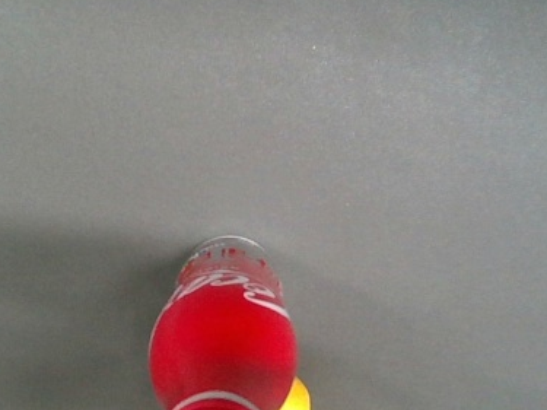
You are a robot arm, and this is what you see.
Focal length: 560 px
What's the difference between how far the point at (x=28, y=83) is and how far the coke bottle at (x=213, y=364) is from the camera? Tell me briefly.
About 127 millimetres further away.
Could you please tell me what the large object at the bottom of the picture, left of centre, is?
It is a red Coca-Cola bottle, seen from above.
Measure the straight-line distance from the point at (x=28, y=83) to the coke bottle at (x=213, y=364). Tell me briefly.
approx 194 millimetres
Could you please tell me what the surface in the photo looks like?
Plain, flat and grey
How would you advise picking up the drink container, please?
Grip its sides gently, keeping it upright
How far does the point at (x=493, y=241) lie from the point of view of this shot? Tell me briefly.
That's 301 millimetres.
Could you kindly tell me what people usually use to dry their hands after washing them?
A towel
